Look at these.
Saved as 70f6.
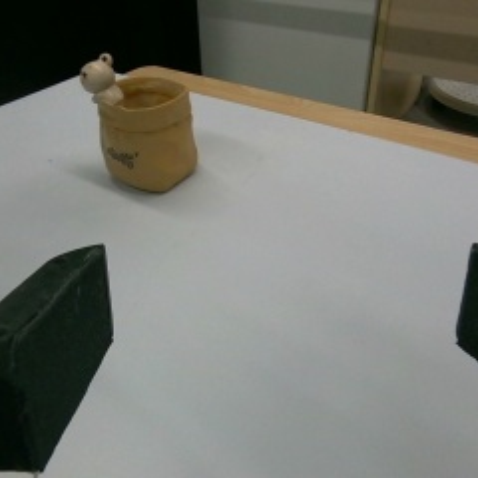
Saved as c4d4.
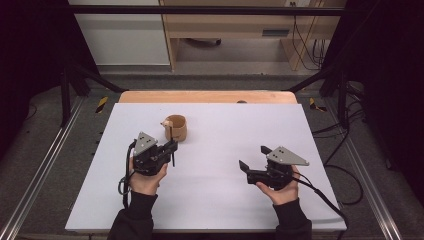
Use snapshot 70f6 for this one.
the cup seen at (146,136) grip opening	76 millimeters
